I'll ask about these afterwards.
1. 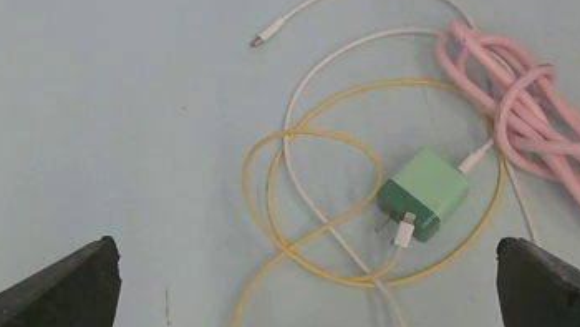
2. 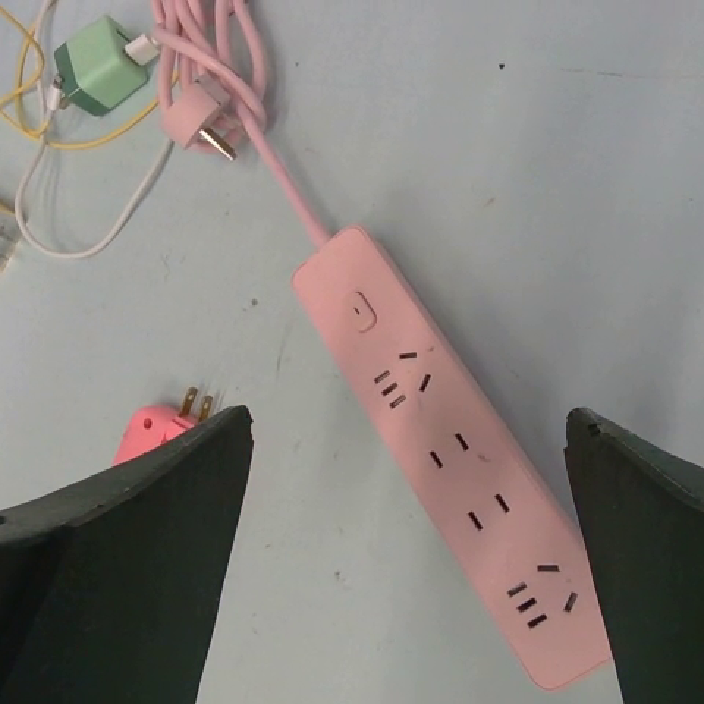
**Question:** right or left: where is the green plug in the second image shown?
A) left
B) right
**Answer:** A) left

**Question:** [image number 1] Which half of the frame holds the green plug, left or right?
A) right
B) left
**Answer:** A) right

